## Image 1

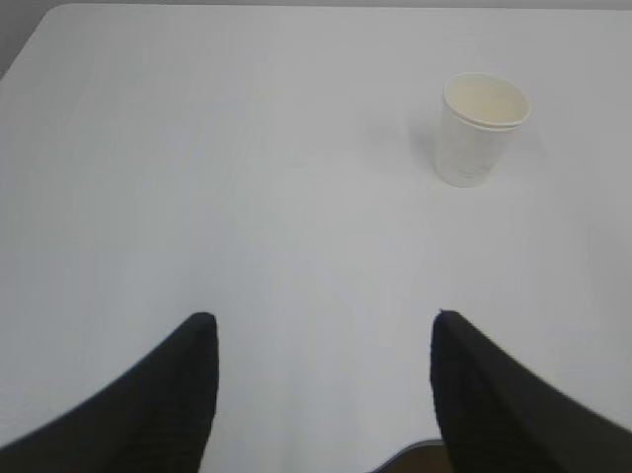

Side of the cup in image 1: right.
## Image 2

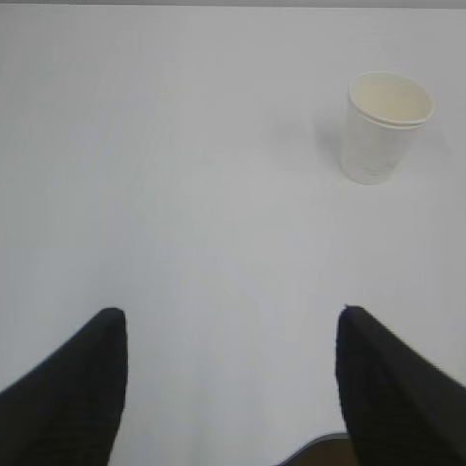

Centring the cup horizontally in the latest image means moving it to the left.
